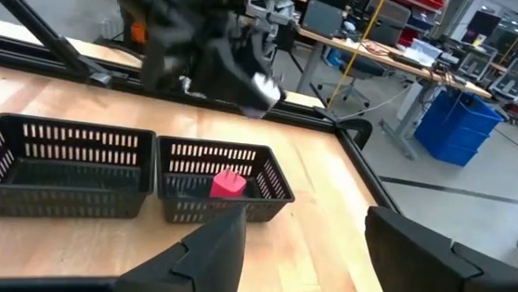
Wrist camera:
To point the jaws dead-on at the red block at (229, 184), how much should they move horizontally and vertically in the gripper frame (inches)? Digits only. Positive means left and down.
2.5, 3.5
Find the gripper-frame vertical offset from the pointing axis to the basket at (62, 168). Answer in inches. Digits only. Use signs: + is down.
2.7
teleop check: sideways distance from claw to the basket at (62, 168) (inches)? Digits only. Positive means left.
10.0
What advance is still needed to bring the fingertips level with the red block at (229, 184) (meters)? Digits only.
0.223
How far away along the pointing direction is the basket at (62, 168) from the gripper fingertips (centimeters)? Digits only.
21.9
